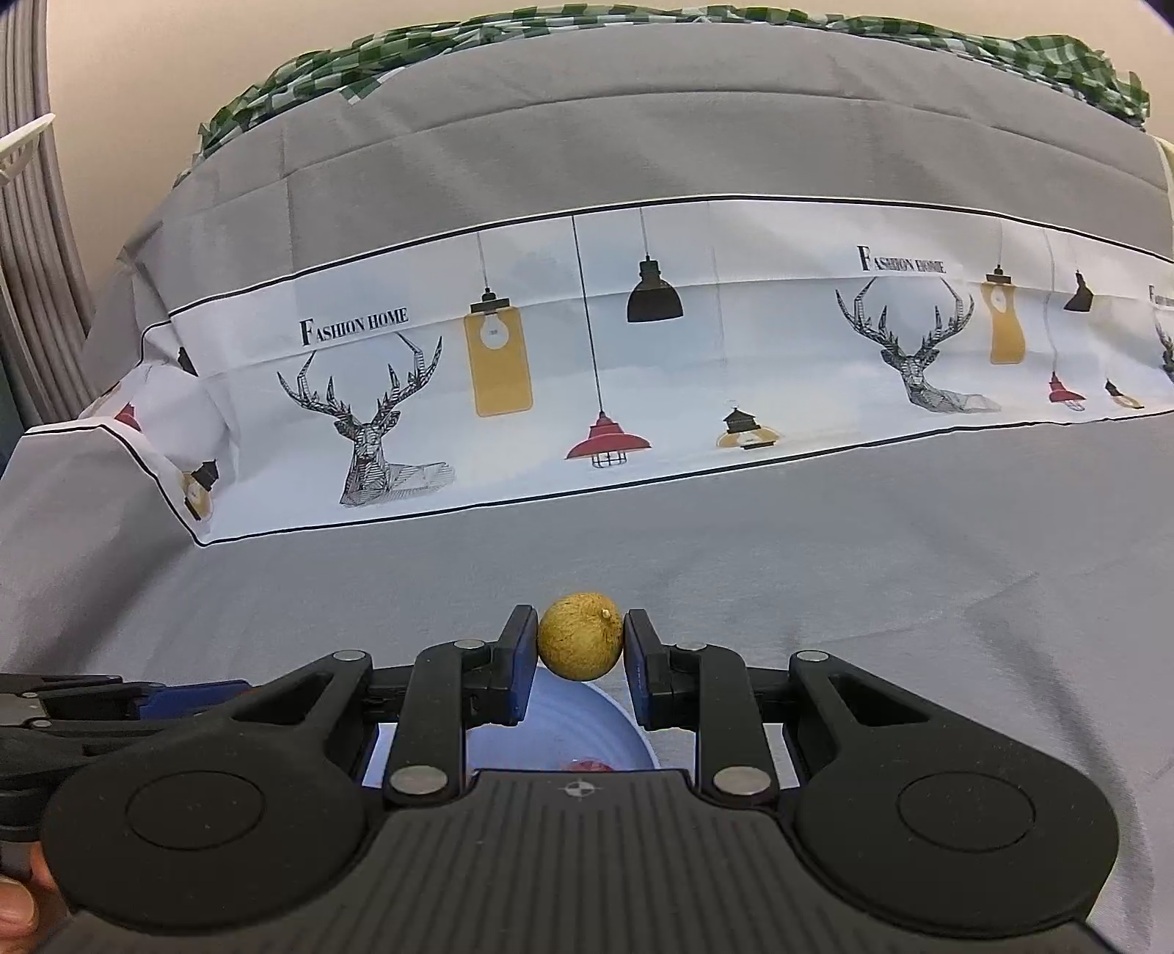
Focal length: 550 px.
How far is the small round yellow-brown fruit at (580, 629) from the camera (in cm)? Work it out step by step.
Physical span ≈ 2.2 cm
Opposite edges: (580, 593), (580, 681)
Apparent span = 681 - 593 = 88 px
Depth = focal length * physical span / apparent span = 550 * 2.2 / 88 = 13.8 cm
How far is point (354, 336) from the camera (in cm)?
55.4
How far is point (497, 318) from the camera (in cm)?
54.8
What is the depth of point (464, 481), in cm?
52.7
